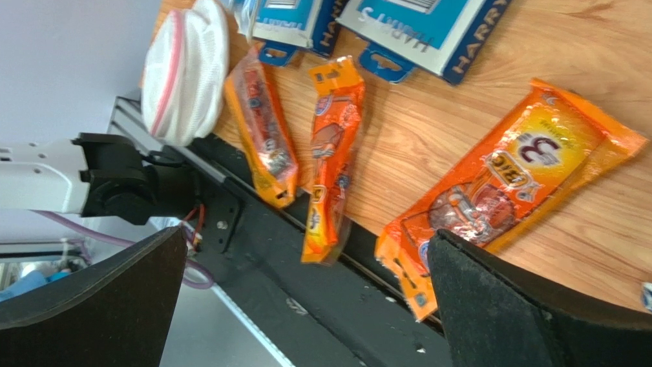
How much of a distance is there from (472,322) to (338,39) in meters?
0.35

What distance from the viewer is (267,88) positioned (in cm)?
44.2

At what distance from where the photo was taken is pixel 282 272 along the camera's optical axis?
425mm

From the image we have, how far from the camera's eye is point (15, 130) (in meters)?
0.65

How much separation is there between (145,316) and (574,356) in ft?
0.33

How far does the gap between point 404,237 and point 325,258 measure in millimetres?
75

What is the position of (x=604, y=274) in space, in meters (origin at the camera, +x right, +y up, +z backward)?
(0.168, -0.055, -0.257)

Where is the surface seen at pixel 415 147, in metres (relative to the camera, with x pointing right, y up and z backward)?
(0.072, 0.029, -0.345)

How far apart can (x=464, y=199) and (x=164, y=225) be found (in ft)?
1.45

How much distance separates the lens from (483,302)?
102 mm

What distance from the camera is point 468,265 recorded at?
0.11 m

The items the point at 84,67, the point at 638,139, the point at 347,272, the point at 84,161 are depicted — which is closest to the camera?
the point at 638,139

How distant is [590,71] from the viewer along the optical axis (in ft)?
0.89

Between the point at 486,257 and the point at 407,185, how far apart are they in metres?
0.24

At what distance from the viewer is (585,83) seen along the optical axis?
0.27m

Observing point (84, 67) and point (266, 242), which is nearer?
point (266, 242)

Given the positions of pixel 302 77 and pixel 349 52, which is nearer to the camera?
pixel 349 52

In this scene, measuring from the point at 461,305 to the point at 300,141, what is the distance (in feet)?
1.07

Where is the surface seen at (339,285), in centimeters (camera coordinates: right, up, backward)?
(1.2, -9.3, -38.0)

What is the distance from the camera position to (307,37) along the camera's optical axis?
38.2 centimetres

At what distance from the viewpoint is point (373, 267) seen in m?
0.38

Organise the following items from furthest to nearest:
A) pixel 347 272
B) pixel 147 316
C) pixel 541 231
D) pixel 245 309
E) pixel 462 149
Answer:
pixel 245 309 > pixel 347 272 > pixel 462 149 > pixel 541 231 > pixel 147 316

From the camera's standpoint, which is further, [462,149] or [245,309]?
[245,309]
